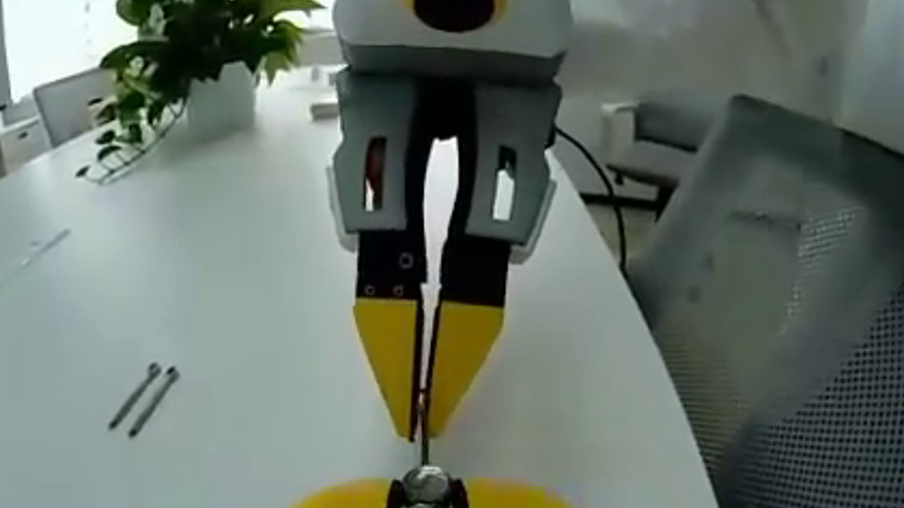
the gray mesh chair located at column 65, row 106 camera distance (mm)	1157
